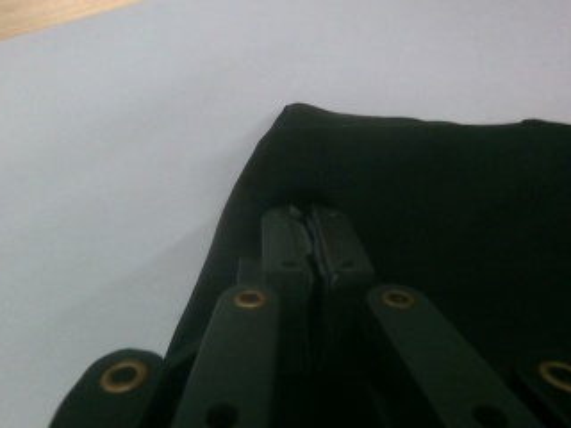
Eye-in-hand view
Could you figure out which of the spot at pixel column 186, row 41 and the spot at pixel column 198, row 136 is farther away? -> The spot at pixel column 186, row 41 is deeper.
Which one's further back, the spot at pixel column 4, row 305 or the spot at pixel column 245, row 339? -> The farther one is the spot at pixel column 4, row 305.
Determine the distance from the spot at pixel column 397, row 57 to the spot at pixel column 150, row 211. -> 4.9 inches or so.
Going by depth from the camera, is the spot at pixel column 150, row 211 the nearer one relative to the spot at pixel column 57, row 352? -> no
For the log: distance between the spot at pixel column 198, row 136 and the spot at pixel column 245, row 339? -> They're about 3.5 inches apart.
